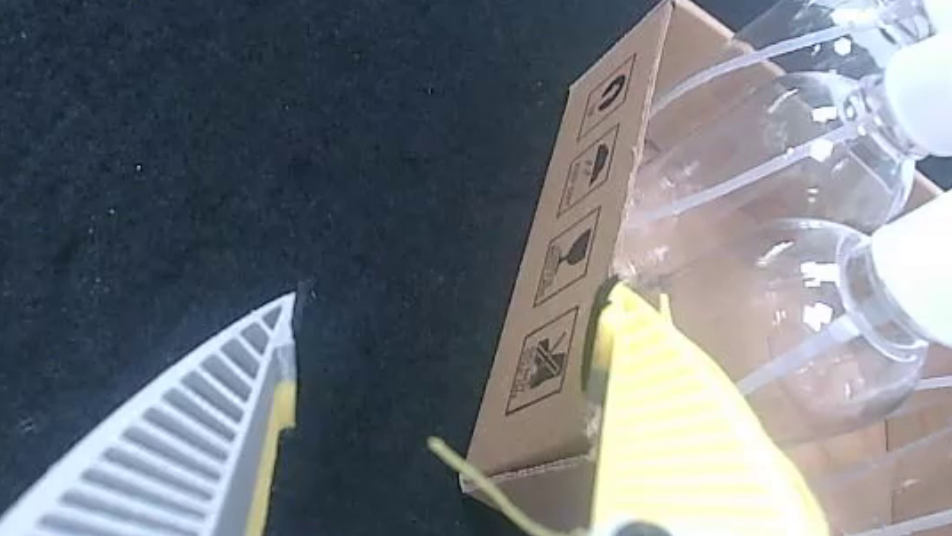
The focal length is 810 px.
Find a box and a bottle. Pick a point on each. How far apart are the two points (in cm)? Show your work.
Box: at (532, 426), depth ≈ 18.2 cm
Bottle: at (821, 314), depth ≈ 15.0 cm
Offset across the image ≈ 5.7 cm
Depth offset = 18.2 − 15.0 = 3.2 cm
Total distance = √(offset across the image² + depth offset²) = √(5.7² + 3.2²) = 6.5 cm
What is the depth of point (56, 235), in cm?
18.2
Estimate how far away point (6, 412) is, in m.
0.162
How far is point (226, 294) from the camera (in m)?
0.194
